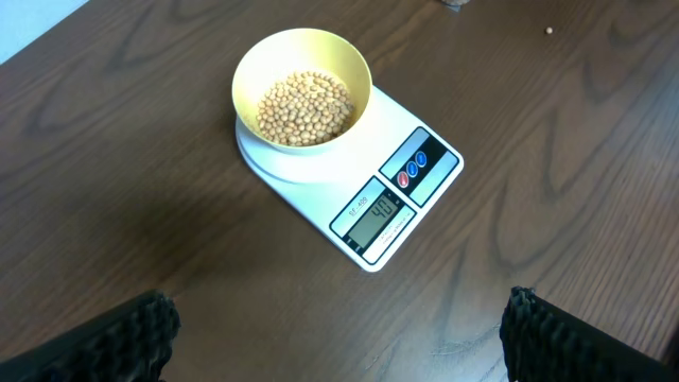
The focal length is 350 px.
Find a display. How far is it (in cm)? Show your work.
Pixel: (376, 218)
Opposite edges: (355, 242), (391, 200)
Size in pixels = sqrt((391 - 355)**2 + (242 - 200)**2) = 55 px
Real size ~ 5.3 cm
Distance = focal length * real size / size in pixels = 350 * 5.3 / 55 = 33.7 cm
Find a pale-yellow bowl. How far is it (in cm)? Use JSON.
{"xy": [298, 49], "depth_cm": 32.5}
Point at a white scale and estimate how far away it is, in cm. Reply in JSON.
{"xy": [364, 189], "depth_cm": 32.9}
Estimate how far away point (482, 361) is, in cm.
30.2
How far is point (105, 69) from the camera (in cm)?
39.5
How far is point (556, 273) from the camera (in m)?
0.328
